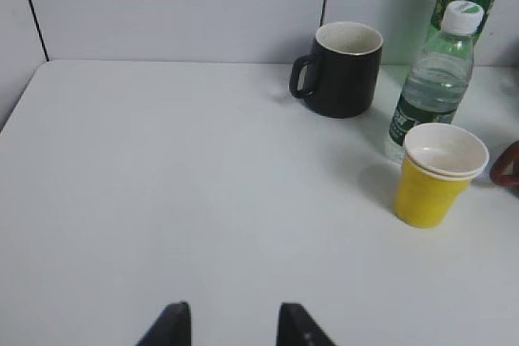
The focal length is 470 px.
max dimension of the yellow cup seen at (x=436, y=175): 0.099 m
